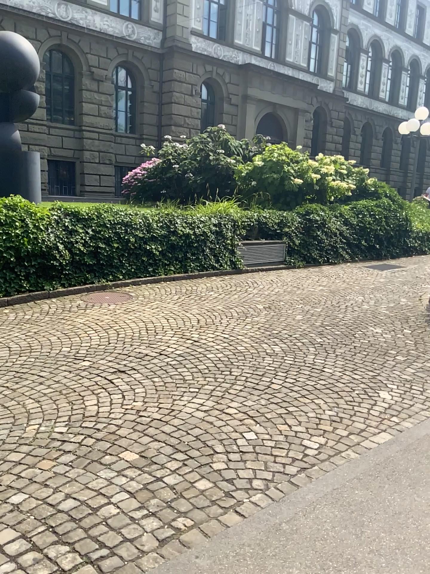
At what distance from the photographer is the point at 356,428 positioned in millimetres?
3328

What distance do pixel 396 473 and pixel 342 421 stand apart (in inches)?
27.2

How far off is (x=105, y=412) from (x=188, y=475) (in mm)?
1041

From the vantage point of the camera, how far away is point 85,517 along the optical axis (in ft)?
7.15

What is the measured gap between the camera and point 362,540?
2.12 metres

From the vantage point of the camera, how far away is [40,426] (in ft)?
10.4

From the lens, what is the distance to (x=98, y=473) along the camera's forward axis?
8.41 ft

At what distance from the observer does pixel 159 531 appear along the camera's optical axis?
6.93 feet

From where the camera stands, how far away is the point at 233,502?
7.77 feet

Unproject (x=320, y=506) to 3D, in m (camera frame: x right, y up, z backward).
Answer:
(0.53, -1.12, -2.37)

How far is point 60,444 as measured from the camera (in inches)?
114

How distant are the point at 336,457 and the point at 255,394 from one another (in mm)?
1017

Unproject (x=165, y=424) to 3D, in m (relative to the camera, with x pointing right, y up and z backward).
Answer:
(-0.33, -0.96, -3.20)

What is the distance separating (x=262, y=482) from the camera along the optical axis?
257 cm

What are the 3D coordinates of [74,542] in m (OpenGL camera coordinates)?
(-0.59, -1.10, -2.01)
